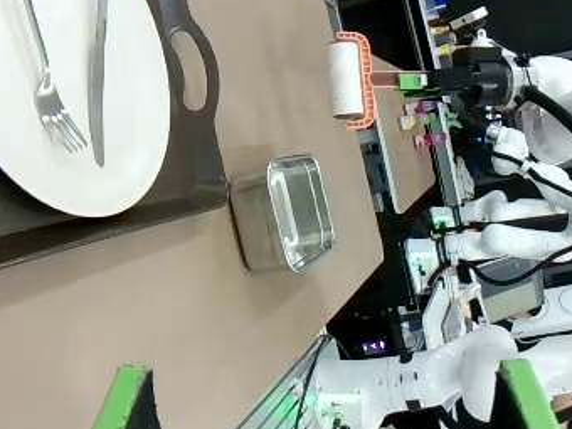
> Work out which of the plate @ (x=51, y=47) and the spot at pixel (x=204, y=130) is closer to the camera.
plate @ (x=51, y=47)
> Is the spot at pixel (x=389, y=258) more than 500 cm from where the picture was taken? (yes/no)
No.
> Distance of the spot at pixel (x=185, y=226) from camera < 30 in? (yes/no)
Yes.
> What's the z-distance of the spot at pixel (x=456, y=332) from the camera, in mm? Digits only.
2603
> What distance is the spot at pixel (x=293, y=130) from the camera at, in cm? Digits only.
89.8
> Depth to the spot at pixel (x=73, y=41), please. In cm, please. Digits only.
44.1
